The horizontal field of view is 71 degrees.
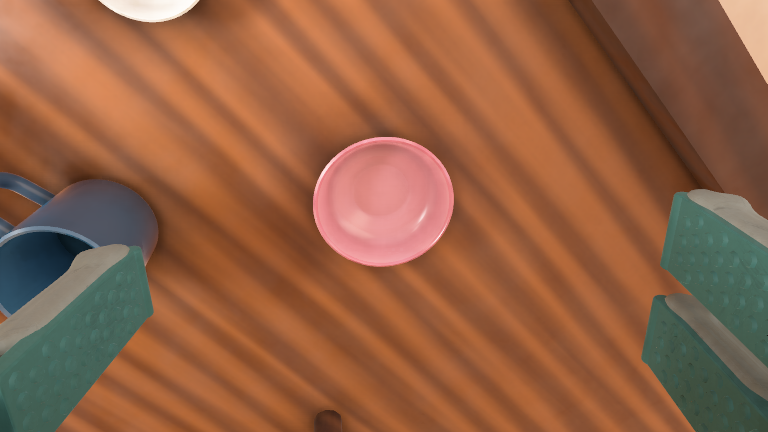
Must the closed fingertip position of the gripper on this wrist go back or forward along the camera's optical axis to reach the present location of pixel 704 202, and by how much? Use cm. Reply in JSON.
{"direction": "back", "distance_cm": 1.8}

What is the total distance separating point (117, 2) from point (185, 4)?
1.57 inches

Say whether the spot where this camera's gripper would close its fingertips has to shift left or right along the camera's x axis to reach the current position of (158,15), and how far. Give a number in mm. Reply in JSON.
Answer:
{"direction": "left", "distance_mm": 139}

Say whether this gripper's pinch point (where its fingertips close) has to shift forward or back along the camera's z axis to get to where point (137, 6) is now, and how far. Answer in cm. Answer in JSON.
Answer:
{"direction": "forward", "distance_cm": 20.2}

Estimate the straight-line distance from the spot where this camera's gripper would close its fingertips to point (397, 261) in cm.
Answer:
27.5

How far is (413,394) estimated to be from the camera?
0.505 metres

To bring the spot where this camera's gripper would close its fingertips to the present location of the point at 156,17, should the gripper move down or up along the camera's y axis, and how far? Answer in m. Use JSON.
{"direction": "up", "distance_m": 0.134}

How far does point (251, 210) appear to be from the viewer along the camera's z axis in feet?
1.353

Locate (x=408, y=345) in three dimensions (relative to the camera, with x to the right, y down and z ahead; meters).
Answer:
(0.022, 0.115, 0.480)

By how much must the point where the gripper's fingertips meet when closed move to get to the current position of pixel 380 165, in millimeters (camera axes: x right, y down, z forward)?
(-6, -52, 270)

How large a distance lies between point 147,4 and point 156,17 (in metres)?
0.018

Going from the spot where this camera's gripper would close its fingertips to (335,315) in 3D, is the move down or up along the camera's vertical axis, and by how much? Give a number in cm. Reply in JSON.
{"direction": "down", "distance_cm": 6.9}

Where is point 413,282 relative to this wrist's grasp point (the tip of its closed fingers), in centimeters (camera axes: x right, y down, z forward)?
(2.1, 4.1, 32.4)

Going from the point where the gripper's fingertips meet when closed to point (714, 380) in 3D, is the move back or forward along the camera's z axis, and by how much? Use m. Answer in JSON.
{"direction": "back", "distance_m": 0.025}

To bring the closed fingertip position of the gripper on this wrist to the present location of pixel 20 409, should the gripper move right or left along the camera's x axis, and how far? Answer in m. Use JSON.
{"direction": "left", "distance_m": 0.062}

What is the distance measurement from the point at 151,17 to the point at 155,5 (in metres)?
0.015

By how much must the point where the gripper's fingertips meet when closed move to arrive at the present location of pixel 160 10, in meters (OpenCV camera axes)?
(-0.140, -0.141, 0.202)

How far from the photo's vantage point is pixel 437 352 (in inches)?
19.17

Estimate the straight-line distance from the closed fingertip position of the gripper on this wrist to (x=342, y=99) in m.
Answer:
0.274

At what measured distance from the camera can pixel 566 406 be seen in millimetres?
530
